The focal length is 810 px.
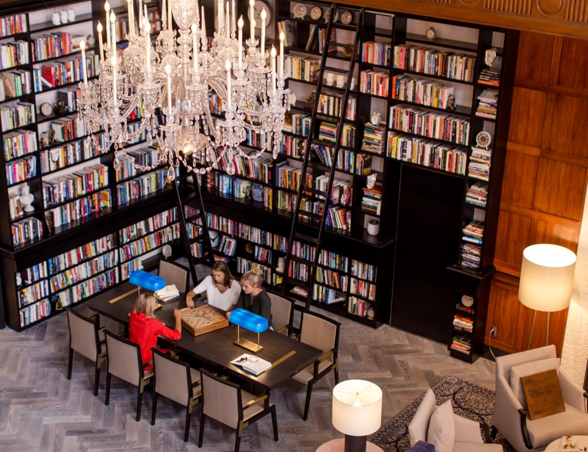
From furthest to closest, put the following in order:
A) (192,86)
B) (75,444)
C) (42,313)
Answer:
1. (42,313)
2. (75,444)
3. (192,86)

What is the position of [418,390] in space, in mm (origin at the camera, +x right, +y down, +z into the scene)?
(1297, 1705, 8453)

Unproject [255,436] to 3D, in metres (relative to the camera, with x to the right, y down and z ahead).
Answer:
(-0.36, 1.98, 7.63)

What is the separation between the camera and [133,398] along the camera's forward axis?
8.21 meters

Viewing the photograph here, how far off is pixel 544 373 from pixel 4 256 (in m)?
5.79

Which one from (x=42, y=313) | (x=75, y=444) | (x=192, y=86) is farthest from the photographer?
(x=42, y=313)

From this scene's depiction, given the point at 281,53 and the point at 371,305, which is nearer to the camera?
the point at 281,53

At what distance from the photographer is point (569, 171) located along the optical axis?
801cm

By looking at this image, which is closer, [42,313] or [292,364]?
[292,364]

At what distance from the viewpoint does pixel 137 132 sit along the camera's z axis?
546cm

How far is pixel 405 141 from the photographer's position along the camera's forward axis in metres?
8.73

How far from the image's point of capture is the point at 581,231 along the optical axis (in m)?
7.86

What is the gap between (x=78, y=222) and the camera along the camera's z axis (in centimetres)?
954

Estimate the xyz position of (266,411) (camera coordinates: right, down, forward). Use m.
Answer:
(-0.25, 1.69, 7.41)

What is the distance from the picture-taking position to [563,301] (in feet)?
26.0

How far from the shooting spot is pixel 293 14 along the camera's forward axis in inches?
356

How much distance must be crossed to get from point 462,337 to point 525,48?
10.5 ft

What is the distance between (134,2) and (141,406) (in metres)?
4.63

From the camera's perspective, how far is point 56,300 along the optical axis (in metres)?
9.65

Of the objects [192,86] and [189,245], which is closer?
[192,86]

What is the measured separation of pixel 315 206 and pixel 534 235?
256 centimetres

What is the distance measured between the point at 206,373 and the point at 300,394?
4.68 ft

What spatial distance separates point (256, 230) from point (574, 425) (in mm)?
4604
